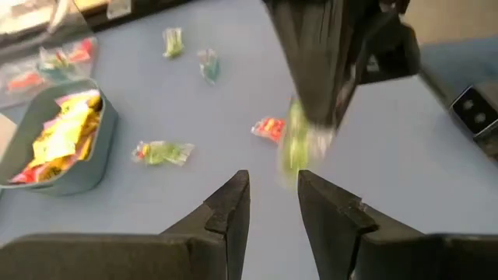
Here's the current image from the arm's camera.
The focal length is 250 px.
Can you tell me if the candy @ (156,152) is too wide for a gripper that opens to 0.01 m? yes
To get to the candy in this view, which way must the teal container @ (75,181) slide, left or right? right
